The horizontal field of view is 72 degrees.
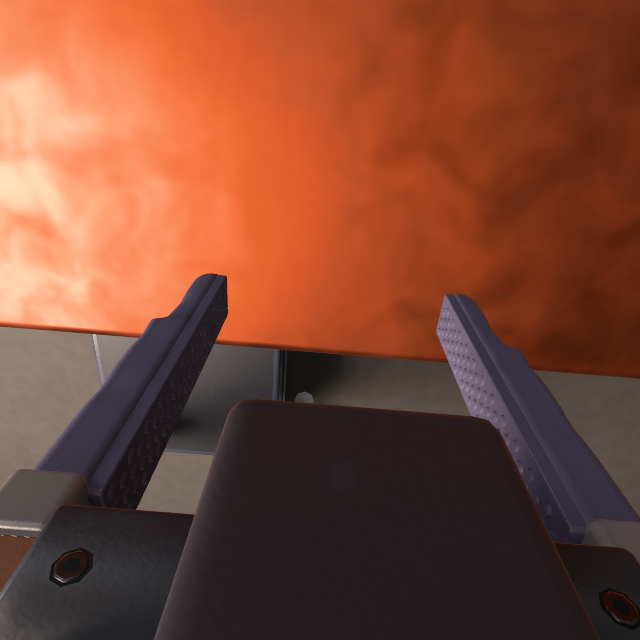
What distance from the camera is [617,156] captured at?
32.7cm

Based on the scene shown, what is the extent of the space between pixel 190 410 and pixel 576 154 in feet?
3.608

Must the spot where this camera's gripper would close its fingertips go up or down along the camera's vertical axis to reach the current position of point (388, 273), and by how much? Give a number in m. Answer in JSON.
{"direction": "up", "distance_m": 0.033}

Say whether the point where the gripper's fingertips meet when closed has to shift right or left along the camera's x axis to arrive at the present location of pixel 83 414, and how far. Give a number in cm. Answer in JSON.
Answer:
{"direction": "left", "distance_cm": 5.5}

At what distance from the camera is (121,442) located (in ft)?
0.283

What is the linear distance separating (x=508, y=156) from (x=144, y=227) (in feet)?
0.954

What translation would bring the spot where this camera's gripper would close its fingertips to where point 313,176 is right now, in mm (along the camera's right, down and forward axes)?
(-10, -105, 171)

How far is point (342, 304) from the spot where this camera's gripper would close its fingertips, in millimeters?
222

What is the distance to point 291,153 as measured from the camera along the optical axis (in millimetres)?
332

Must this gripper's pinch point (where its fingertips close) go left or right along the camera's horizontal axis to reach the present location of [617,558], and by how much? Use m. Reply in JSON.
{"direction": "right", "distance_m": 0.035}

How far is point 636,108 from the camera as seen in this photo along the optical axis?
0.312 meters

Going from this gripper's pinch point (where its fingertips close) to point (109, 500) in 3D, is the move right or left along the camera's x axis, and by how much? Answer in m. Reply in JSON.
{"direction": "left", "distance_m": 0.043}

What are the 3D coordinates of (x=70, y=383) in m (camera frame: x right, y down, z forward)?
(-0.850, 0.216, 1.501)

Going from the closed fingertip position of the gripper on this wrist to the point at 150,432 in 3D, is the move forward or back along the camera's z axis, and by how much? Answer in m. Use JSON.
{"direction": "back", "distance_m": 0.072}

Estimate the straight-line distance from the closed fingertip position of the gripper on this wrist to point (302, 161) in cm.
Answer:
20.3

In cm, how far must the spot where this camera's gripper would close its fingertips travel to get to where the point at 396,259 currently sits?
21.4

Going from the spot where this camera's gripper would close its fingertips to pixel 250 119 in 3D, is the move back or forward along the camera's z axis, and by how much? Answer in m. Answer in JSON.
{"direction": "forward", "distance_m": 0.154}

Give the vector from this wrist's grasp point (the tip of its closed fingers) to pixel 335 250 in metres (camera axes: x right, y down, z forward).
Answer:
(0.007, -0.052, 0.199)

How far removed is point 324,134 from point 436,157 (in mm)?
86

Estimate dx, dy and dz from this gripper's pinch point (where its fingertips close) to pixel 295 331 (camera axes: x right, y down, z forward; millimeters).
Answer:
(-28, 17, 236)
